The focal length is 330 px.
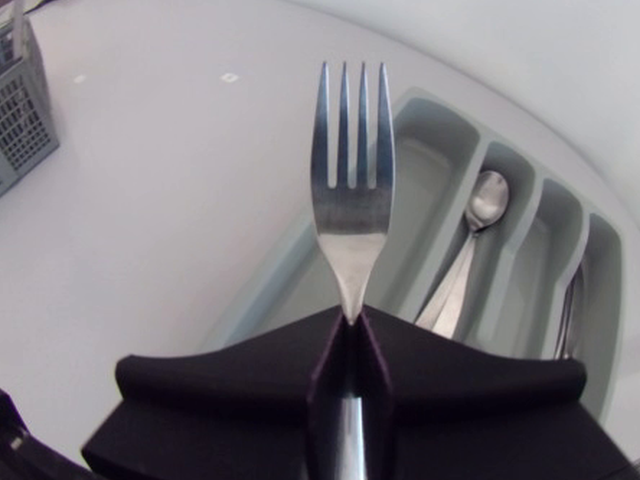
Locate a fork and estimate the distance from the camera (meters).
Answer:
(352, 214), 0.096 meters

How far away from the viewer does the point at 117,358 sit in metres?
0.190

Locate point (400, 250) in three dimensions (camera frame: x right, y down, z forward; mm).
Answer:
(64, 8, 258)

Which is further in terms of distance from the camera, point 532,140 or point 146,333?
point 532,140

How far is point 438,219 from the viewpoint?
0.240 meters

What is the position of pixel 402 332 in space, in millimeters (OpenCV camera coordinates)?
(18, 21, 69)

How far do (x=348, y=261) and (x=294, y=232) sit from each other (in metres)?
0.111

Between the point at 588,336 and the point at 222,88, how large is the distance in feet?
1.515

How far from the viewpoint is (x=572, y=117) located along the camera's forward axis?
38.5 cm

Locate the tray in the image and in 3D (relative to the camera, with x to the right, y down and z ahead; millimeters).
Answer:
(286,264), at (-21, 15, 204)

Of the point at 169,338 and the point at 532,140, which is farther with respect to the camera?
the point at 532,140

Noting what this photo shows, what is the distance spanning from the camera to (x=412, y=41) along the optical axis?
0.453 m

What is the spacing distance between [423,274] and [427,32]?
17.12 inches

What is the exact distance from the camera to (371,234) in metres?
0.095

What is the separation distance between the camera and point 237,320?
0.576 ft

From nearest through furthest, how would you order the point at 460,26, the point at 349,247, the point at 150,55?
the point at 349,247
the point at 150,55
the point at 460,26

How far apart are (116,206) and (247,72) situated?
0.222m

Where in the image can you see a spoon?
(486, 199)

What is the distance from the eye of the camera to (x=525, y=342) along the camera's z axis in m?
0.227

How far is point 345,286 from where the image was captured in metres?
0.091
